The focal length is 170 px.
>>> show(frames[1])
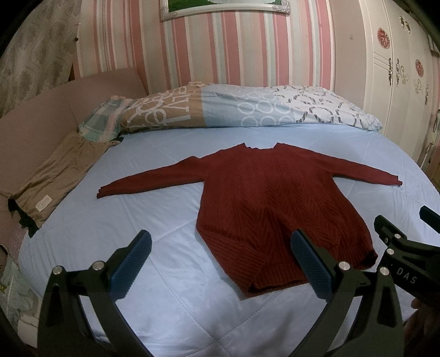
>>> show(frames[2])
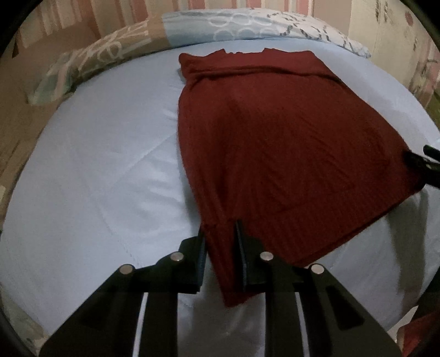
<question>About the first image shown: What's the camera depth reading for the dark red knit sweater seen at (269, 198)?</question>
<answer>41.5 cm.</answer>
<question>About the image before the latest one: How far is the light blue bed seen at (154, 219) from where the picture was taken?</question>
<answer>It's 39.4 cm away.</answer>
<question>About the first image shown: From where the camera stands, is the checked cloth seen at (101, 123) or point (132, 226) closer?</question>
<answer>point (132, 226)</answer>
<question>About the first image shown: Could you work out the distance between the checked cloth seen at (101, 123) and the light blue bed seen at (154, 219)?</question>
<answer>Around 98.9 cm, point to point.</answer>
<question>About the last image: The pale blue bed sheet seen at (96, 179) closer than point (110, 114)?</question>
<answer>yep</answer>
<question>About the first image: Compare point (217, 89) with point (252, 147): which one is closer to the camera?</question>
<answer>Should be point (252, 147).</answer>
